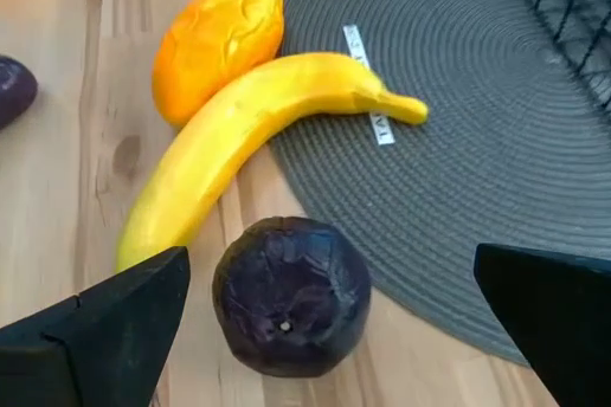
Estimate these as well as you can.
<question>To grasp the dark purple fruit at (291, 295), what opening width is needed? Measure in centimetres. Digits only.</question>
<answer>6.2</answer>
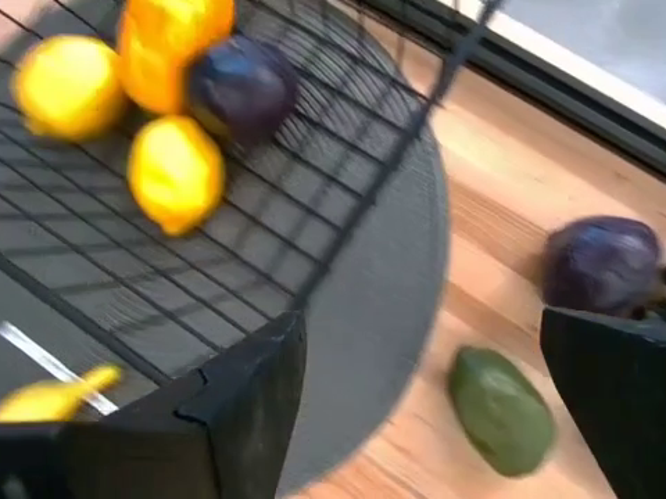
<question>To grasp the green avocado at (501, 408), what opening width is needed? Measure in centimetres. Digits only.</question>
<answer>4.6</answer>
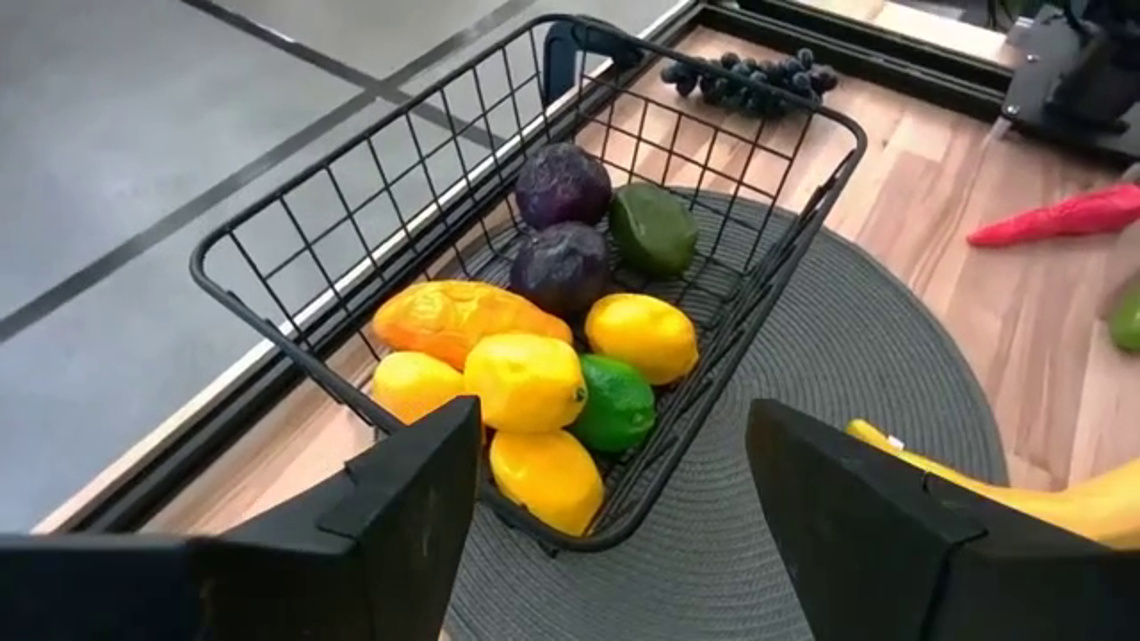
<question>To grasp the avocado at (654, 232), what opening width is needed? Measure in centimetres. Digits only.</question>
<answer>6.0</answer>
